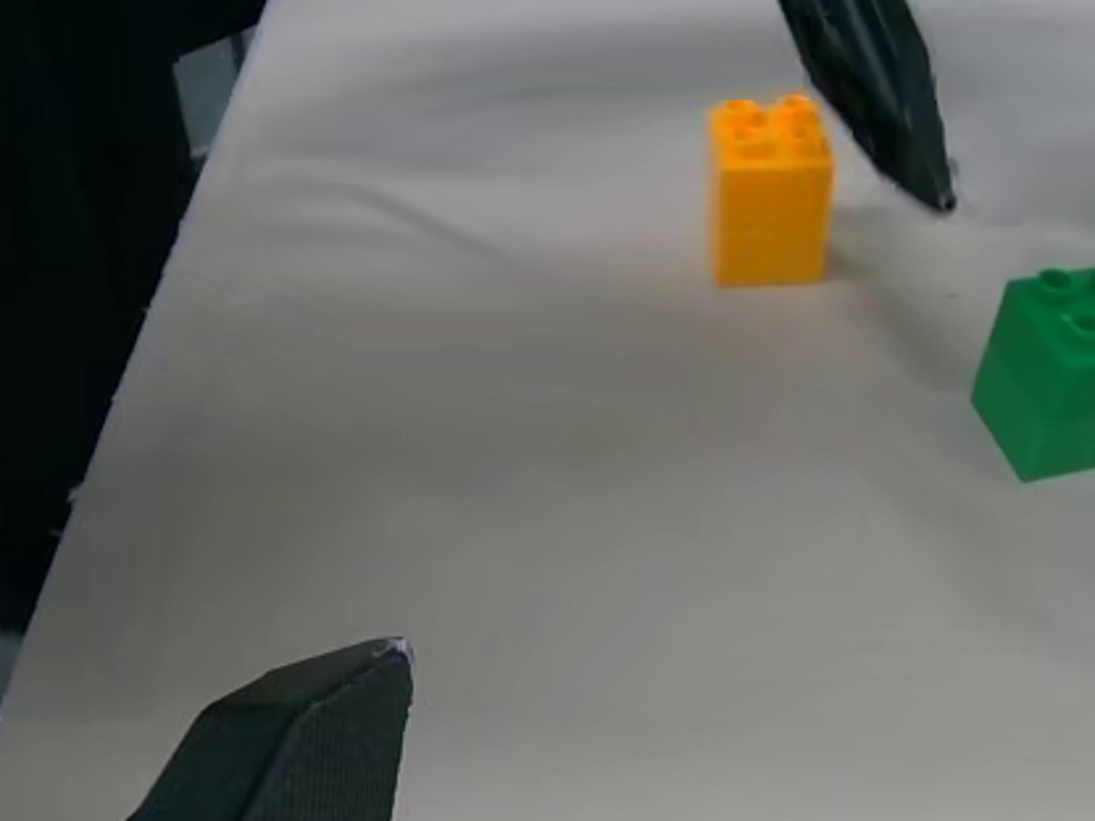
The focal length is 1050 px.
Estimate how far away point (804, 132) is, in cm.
26.6
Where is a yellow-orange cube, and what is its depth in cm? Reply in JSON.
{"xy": [772, 188], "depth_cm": 26.7}
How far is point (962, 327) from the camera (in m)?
0.28
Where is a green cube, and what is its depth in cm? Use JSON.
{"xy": [1083, 369], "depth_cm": 22.1}
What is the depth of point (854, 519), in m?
0.23
